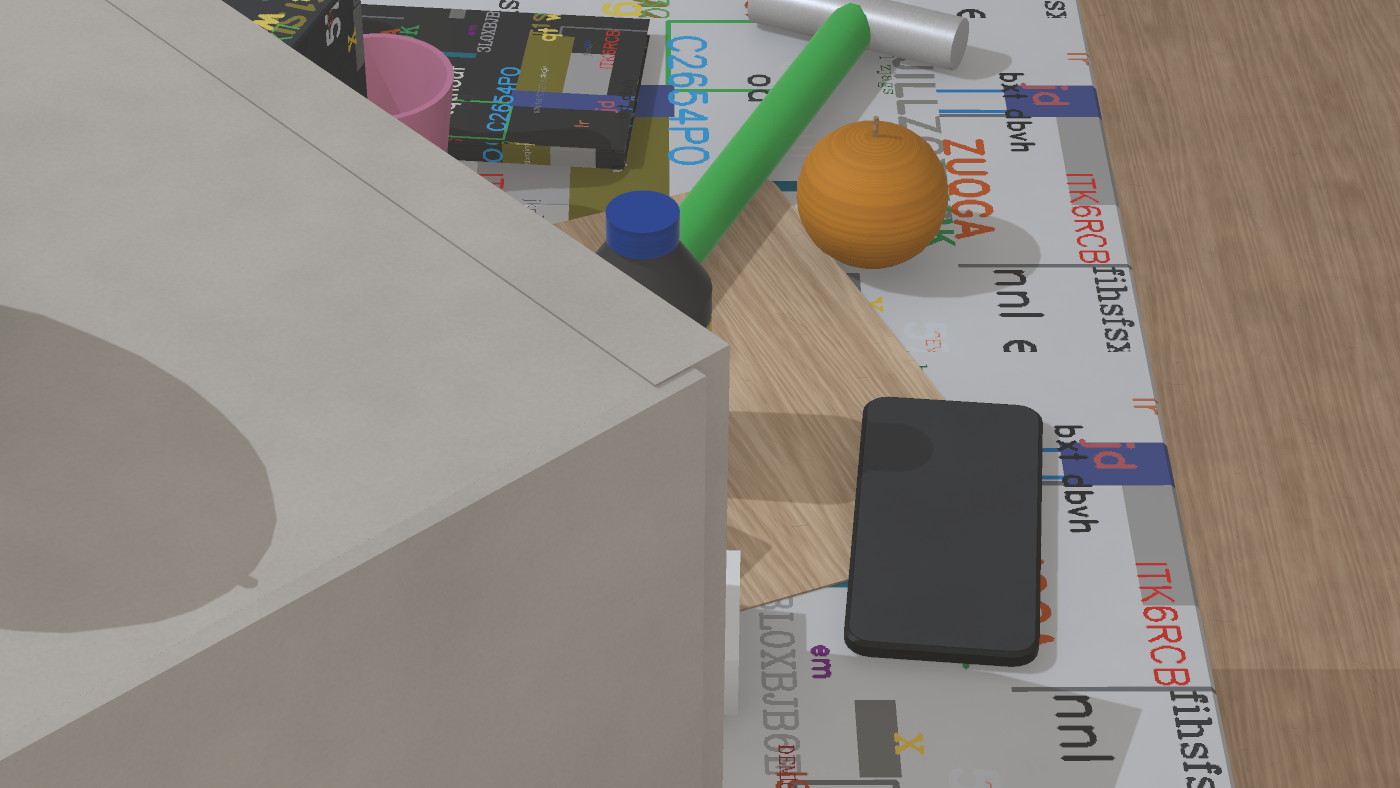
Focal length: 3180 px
Operator: Could you estimate how far the hammer at (808, 94) is from the camera (feet)?
Robot: 5.0 ft.
Operator: Which object, the spot at (1319, 45) or the phone at (947, 533), has more distance to the camera?
Robot: The spot at (1319, 45).
Operator: Compute the depth of the spot at (738, 510) in camera coordinates. (Unit: feet)
Robot: 4.3 ft.
Operator: depth of the spot at (490, 54)
(Unit: feet)
Robot: 5.2 ft.
Operator: what is distance of the spot at (851, 544) to the camera
(Unit: feet)
Robot: 4.3 ft.
Operator: Is the spot at (1237, 119) at a shallower depth than the spot at (302, 89)? Yes or no?
Robot: No.
Operator: How far is it from the phone at (947, 533) over to the spot at (490, 54) (feet)?
Robot: 1.4 ft.
